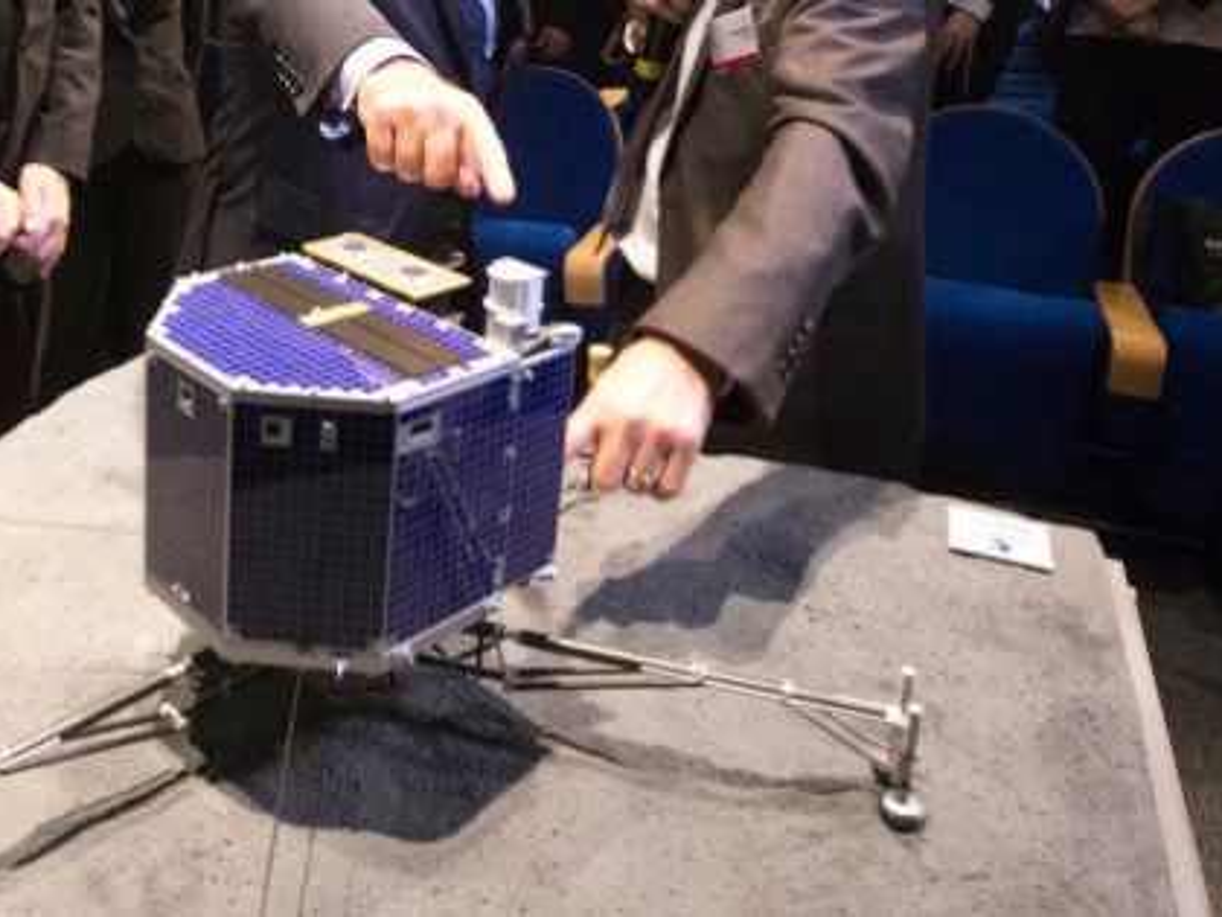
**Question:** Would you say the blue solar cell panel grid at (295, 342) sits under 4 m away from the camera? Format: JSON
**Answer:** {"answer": true}

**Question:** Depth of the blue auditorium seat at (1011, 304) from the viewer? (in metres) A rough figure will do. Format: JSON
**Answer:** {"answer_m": 3.5}

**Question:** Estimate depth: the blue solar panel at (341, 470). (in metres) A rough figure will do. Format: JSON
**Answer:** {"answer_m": 1.6}

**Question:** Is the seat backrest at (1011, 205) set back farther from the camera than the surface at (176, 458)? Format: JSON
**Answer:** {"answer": true}

